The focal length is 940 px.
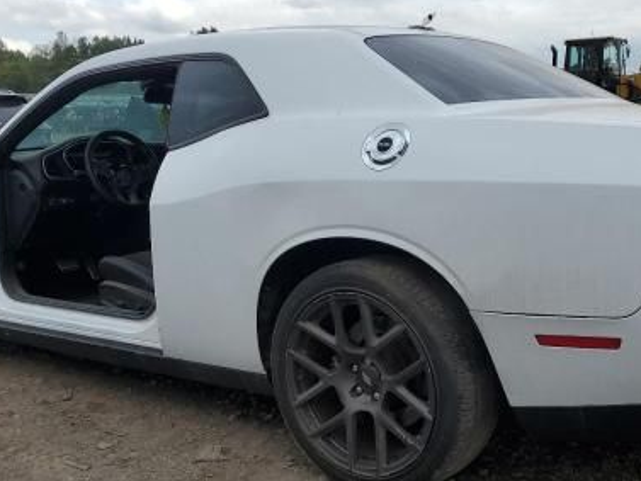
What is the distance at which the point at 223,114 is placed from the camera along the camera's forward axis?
3.47 metres

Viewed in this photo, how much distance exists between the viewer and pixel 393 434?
2949mm

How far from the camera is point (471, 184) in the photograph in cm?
265

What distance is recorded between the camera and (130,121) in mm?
4802

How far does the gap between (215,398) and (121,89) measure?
4.85ft

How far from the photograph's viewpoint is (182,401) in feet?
13.4

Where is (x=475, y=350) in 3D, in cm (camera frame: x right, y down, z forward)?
(47, 33, 280)

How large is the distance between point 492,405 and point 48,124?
279 centimetres

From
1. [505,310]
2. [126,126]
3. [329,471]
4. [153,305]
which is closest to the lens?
[505,310]

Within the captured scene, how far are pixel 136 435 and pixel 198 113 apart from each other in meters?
1.30

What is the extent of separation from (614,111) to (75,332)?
7.86 feet

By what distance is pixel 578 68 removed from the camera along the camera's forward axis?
75.4 ft

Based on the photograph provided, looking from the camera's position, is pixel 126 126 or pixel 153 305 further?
pixel 126 126

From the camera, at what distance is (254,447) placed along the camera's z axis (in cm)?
357

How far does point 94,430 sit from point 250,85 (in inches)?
61.1

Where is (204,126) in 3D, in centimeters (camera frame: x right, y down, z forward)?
(-42, -42, 351)

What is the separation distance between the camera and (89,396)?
13.9 feet

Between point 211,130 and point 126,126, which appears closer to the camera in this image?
point 211,130

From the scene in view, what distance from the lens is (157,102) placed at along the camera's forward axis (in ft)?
14.5

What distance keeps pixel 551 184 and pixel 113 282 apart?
8.05ft

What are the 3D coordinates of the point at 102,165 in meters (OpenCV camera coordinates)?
(-1.09, -0.37, 4.81)

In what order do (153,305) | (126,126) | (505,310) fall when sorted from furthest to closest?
(126,126) > (153,305) > (505,310)

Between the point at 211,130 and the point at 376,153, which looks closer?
the point at 376,153
